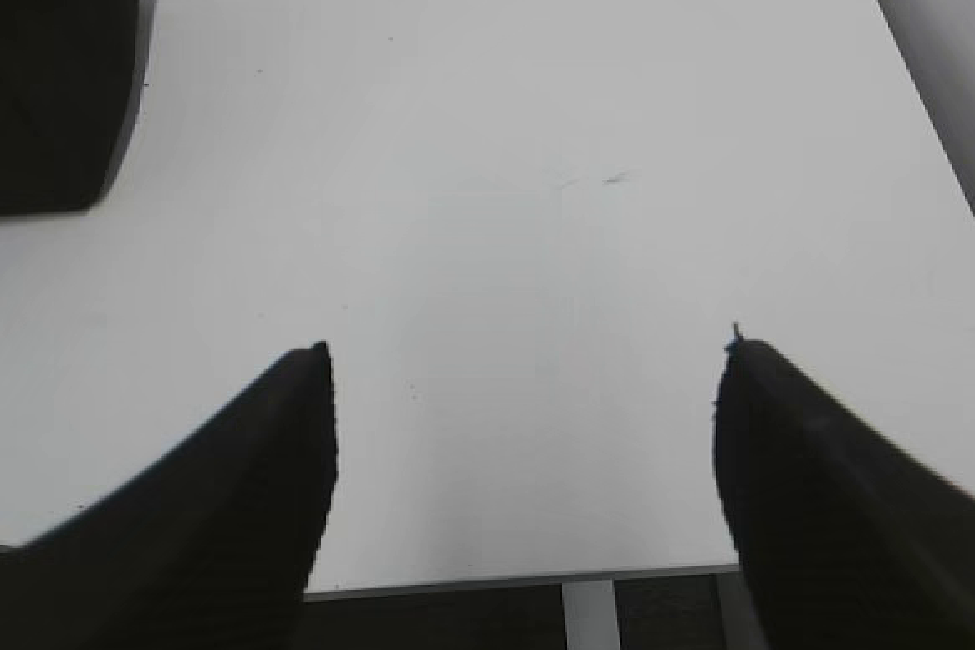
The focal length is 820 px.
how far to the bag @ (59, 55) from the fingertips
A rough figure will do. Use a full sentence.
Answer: The Euclidean distance from the gripper fingertips to the bag @ (59, 55) is 31 centimetres.
